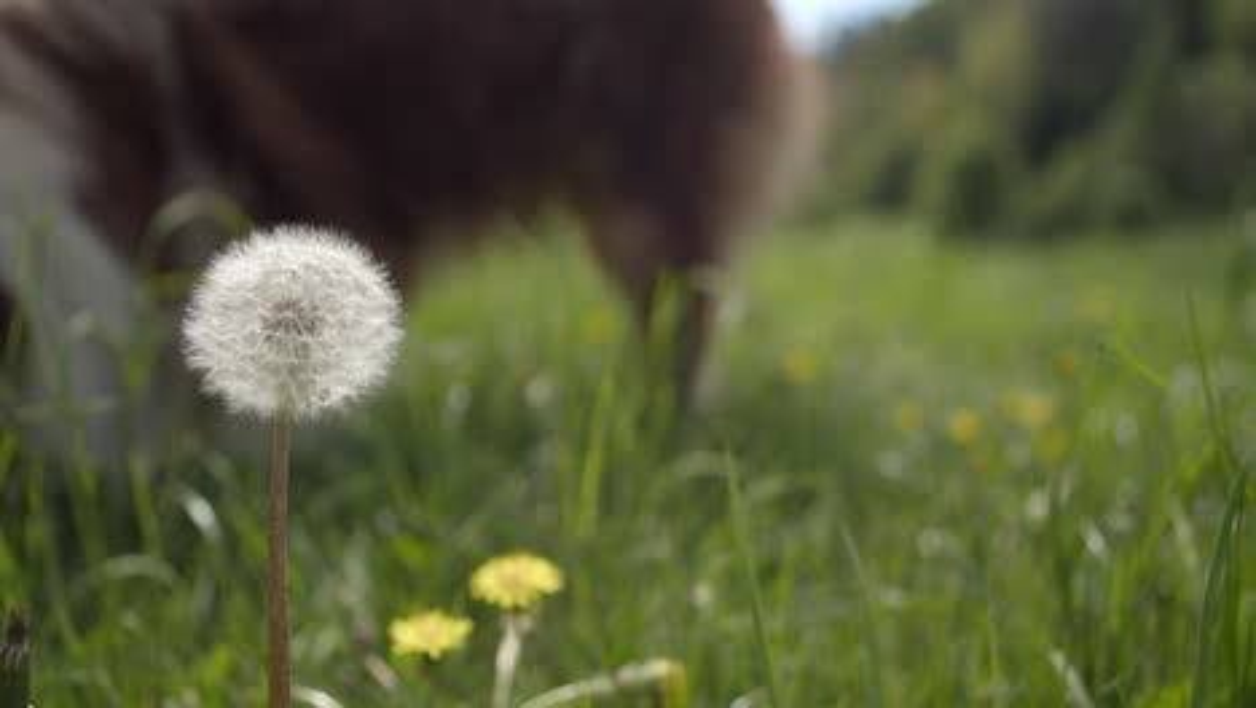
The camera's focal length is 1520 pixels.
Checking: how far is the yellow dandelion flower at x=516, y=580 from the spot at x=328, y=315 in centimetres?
14.7 centimeters
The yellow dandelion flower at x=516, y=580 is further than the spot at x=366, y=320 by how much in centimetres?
8.8 centimeters
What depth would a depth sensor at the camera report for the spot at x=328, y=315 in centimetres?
48.4 centimeters
